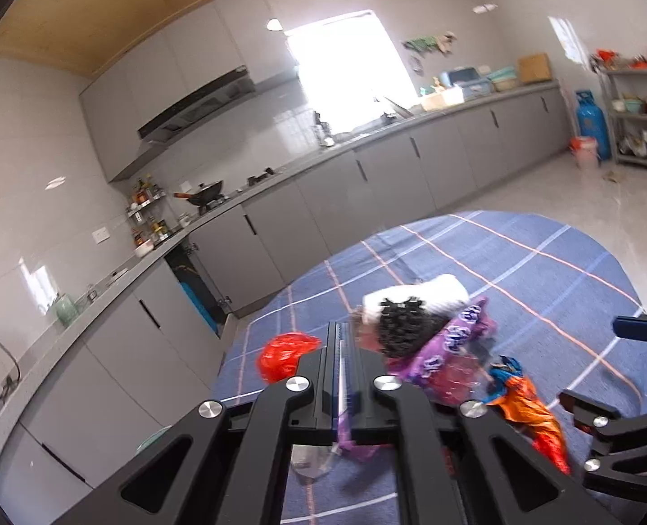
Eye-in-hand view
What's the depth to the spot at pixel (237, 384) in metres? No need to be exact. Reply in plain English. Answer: The camera is separated from the spot at pixel (237, 384) by 0.4 m.
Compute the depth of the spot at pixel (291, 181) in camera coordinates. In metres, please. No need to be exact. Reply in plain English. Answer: The spot at pixel (291, 181) is at a depth of 1.7 m.
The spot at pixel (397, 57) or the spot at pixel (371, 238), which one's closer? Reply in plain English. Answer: Between the spot at pixel (371, 238) and the spot at pixel (397, 57), the one that comes first in depth is the spot at pixel (371, 238).
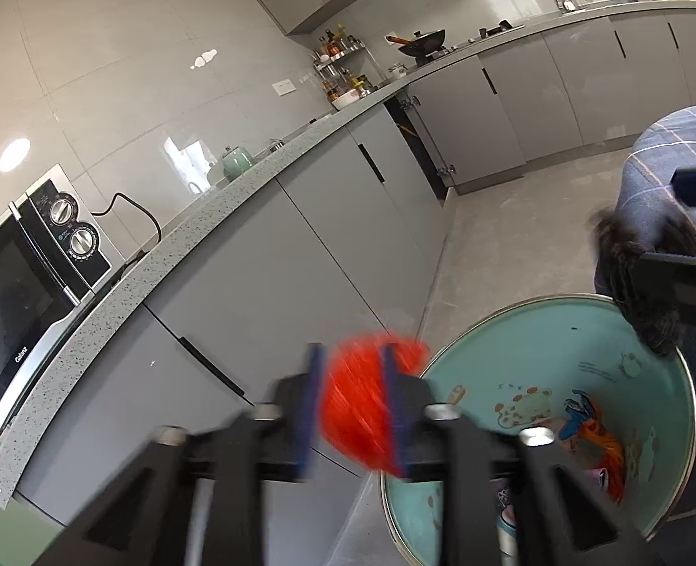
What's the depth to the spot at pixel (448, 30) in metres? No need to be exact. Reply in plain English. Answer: The camera is separated from the spot at pixel (448, 30) by 1.5 m.
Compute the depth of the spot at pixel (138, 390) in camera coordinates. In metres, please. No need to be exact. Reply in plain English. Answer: The spot at pixel (138, 390) is at a depth of 0.4 m.
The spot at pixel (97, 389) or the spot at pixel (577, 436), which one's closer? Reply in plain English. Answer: Between the spot at pixel (577, 436) and the spot at pixel (97, 389), the one that comes first in depth is the spot at pixel (577, 436).
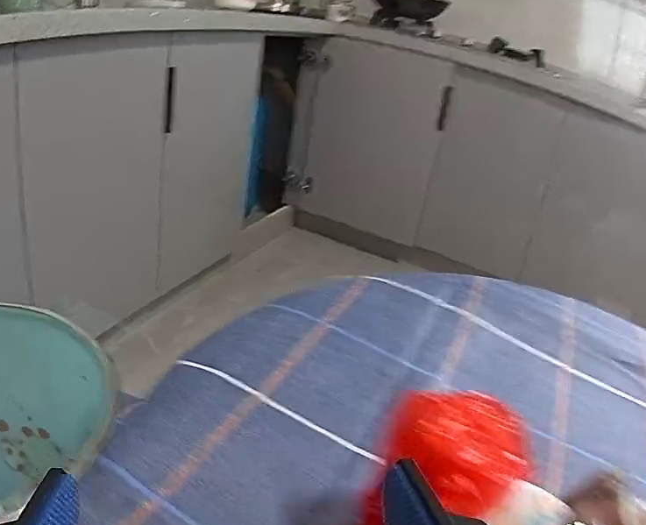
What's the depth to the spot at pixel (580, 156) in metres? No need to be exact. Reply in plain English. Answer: The camera is separated from the spot at pixel (580, 156) by 1.6 m.
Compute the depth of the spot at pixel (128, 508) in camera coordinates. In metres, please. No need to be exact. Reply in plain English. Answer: The spot at pixel (128, 508) is at a depth of 0.2 m.
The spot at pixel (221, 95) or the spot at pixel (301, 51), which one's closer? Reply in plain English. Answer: Between the spot at pixel (301, 51) and the spot at pixel (221, 95), the one that comes first in depth is the spot at pixel (221, 95).
